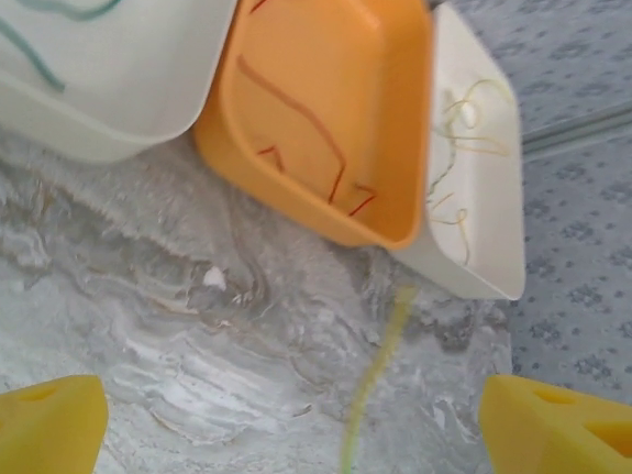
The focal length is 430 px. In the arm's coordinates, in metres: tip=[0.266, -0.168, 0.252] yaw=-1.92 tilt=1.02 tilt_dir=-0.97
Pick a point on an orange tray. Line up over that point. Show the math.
Orange tray: at (313, 121)
Spot straight below the gripper: (27, 384)
Offset right in the picture ≈ 0.219 m
Offset up in the picture ≈ 0.260 m
Picture right, in the arm's axes = (cos(yaw), sin(yaw)) = (cos(-1.92), sin(-1.92)) = (-0.342, -0.940)
Picture up, in the arm's axes = (-sin(yaw), cos(yaw)) = (0.940, -0.342)
Move = offset right * picture right + offset up * picture up = 0.219 * (-0.342, -0.940) + 0.260 * (0.940, -0.342) = (0.170, -0.295) m
Target = tip + move = (0.266, -0.168) + (0.170, -0.295) = (0.436, -0.463) m
Length of the move = sqrt(0.170^2 + (-0.295)^2) = 0.340 m
Lined up already (within 0.02 m)? 0.340 >= 0.02, so no
